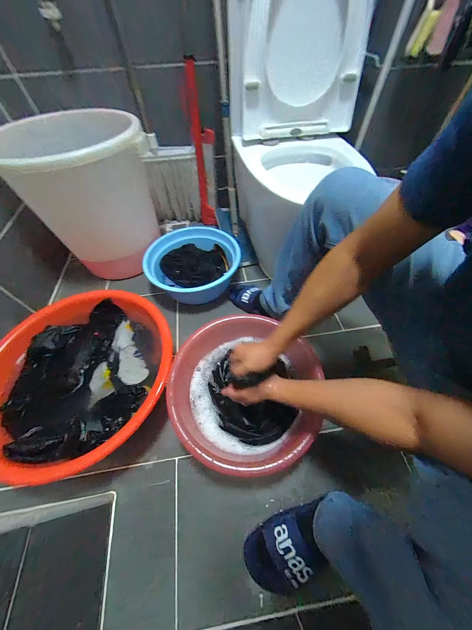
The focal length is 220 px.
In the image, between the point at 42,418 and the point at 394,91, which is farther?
the point at 394,91

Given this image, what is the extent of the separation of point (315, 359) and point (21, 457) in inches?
32.35

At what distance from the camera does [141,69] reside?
0.851 meters

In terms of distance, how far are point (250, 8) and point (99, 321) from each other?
1073 millimetres

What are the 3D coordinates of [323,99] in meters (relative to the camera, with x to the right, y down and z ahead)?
(0.299, -0.734, 0.750)

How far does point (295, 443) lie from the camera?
548mm

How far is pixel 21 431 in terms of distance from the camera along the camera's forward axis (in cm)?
54.7

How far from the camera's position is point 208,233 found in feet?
3.289

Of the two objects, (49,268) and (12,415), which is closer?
(12,415)

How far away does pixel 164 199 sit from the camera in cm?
119.0

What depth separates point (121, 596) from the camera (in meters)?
0.467

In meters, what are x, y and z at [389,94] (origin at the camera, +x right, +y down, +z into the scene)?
(0.541, -0.774, 0.772)

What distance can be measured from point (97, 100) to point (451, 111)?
1.498 metres

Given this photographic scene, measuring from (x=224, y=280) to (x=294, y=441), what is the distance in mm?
535

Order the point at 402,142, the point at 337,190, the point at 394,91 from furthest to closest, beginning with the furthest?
the point at 402,142, the point at 394,91, the point at 337,190

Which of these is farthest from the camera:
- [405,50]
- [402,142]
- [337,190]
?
[402,142]

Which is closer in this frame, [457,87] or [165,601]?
[165,601]

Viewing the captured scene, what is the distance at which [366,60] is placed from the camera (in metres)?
0.711

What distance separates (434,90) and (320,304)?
100.0 cm

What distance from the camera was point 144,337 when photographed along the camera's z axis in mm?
712

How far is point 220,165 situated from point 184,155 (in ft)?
0.587

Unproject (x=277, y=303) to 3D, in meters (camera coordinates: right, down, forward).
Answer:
(0.137, -0.037, 0.727)

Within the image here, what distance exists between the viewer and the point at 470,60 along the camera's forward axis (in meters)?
0.723
